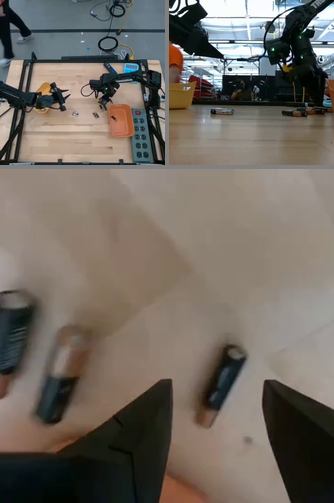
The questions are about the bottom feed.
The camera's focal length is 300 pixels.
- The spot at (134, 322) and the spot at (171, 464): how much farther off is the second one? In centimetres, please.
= 5.2
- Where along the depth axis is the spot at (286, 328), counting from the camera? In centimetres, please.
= 11.5
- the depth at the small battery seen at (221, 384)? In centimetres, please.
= 12.9
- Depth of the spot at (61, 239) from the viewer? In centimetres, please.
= 10.3
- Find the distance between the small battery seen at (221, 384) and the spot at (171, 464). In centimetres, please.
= 7.0
